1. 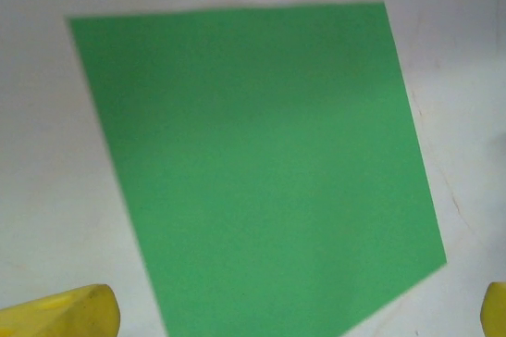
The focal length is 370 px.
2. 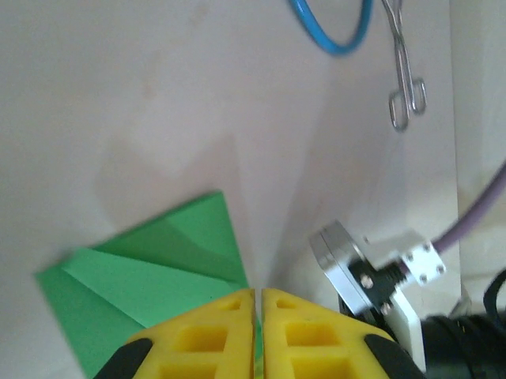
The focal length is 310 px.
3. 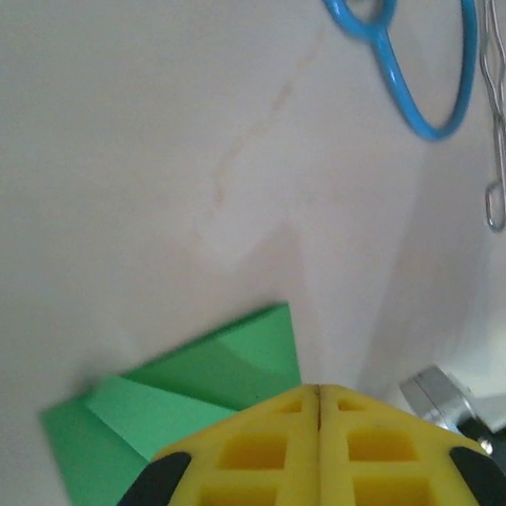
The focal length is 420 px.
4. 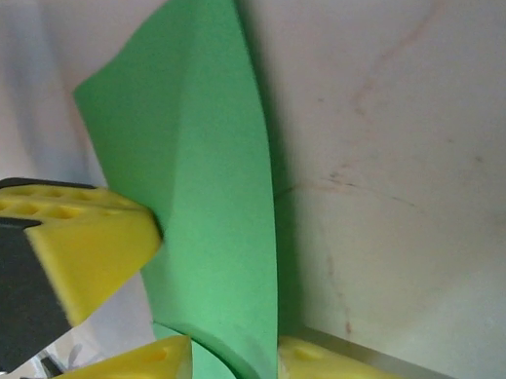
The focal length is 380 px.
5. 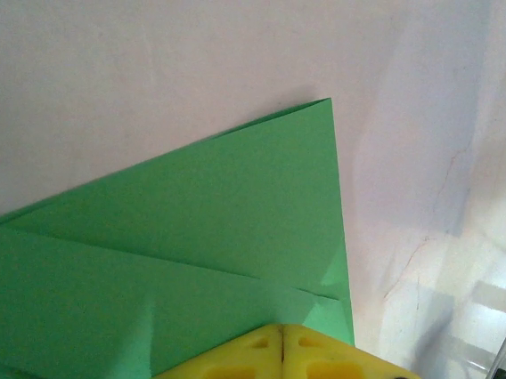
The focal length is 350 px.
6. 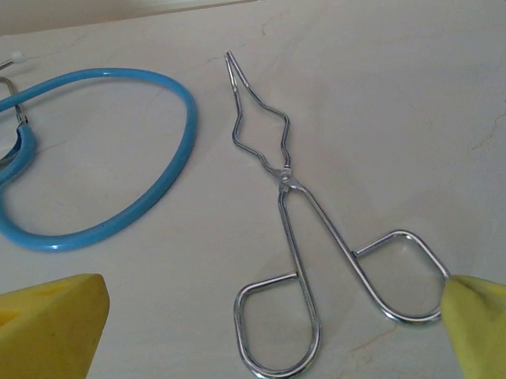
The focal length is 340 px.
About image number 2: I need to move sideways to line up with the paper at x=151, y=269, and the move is 2.1 inches to the left.
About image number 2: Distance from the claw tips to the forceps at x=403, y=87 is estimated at 14.4 inches.
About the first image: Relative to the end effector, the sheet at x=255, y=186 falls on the left.
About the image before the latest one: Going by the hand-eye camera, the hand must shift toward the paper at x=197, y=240 up.
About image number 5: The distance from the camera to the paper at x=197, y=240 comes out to 2.8 inches.
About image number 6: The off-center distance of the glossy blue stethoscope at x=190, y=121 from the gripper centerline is 2.5 inches to the left.
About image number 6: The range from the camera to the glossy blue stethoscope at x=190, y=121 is 10.2 inches.
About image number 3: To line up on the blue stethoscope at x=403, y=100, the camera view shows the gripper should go up.
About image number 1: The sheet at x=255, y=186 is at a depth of 7.6 inches.
